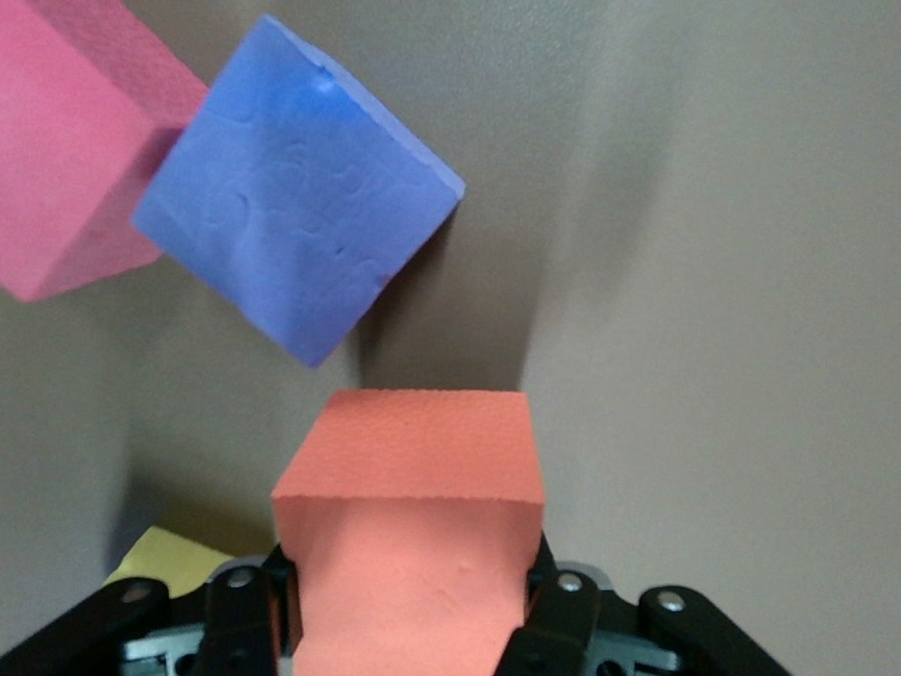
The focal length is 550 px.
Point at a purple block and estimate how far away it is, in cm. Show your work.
Pixel: (289, 189)
Edges: (198, 114), (394, 274)
Apparent size = √((394 − 198)² + (274 − 114)²) = 253 px
Real size ≈ 5.7 cm
Depth = focal length × real size / apparent size = 550 × 5.7 / 253 = 12.4 cm
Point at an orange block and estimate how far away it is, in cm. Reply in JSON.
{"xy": [408, 542], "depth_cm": 11.7}
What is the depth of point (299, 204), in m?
0.129
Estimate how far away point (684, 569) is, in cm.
23.2
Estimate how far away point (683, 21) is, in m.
0.166
